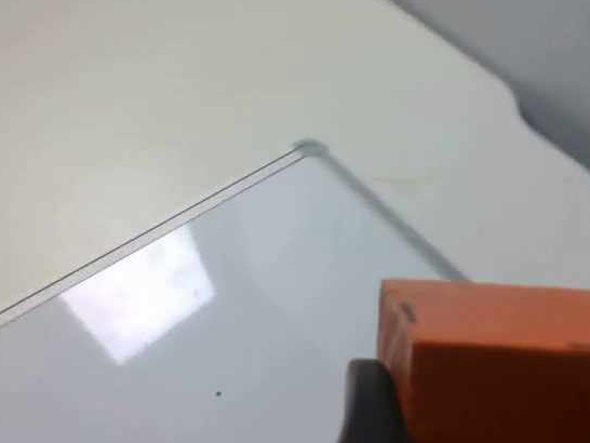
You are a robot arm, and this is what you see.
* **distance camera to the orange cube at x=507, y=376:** 85 mm.
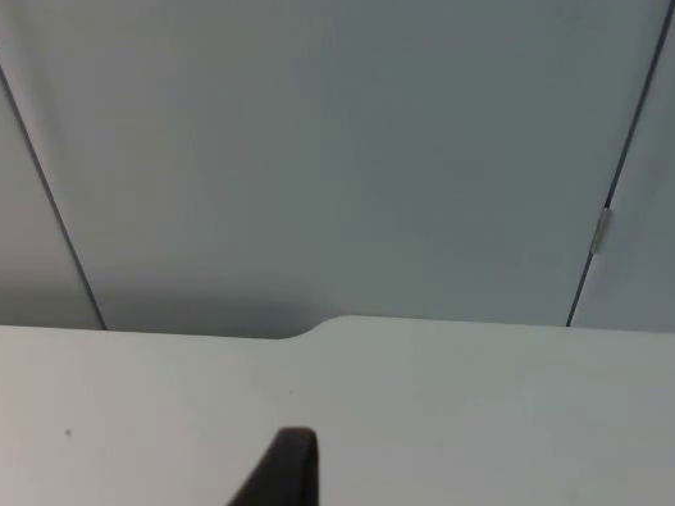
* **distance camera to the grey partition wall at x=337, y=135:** 538 mm.
